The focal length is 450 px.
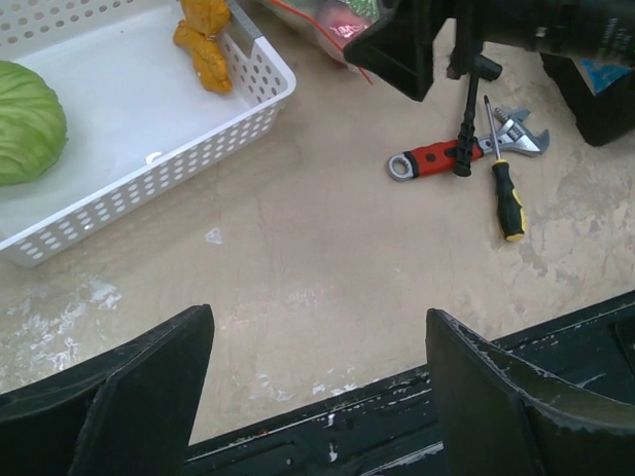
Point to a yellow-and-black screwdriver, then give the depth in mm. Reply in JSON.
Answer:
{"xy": [505, 192], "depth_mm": 529}

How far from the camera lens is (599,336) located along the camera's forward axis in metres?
0.52

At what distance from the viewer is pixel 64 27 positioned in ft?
1.46

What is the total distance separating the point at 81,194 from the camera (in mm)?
417

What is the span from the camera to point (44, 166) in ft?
1.24

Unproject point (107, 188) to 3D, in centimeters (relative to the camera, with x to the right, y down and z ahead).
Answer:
(-15.9, -3.8, 34.5)

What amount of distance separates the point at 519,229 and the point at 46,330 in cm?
49.1

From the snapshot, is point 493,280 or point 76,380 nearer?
point 76,380

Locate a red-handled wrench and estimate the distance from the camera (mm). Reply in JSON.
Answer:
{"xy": [428, 159], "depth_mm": 527}

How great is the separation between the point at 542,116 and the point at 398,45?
0.41 metres

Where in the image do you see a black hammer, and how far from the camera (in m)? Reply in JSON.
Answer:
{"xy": [467, 115], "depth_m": 0.550}

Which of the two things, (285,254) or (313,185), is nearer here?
(285,254)

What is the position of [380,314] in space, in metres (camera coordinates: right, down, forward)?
(0.067, 0.080, 0.463)

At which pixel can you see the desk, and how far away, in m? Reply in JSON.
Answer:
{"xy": [310, 259], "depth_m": 0.462}

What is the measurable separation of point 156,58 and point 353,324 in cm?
35.1

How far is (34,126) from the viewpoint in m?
0.35

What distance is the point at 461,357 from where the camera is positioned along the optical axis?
0.10m

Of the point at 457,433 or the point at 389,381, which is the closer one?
the point at 457,433

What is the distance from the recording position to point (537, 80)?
0.64 meters

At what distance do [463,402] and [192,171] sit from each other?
382 mm

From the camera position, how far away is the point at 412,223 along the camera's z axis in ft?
1.66
